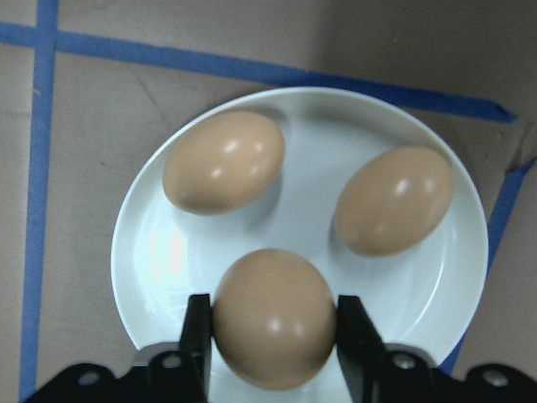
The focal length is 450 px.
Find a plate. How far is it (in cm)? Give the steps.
Location: (150, 263)
Endpoints: (119, 212), (485, 230)
Size in the image = √((485 − 119)² + (230 − 212)²) = 366 px
True size ≈ 17.3 cm
Distance from the camera = focal length × true size / size in the image = 450 × 17.3 / 366 = 21.3 cm
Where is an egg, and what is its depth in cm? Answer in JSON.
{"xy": [274, 316], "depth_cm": 13.5}
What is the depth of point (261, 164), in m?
0.189
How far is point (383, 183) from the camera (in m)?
0.187
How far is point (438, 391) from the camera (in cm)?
10.3
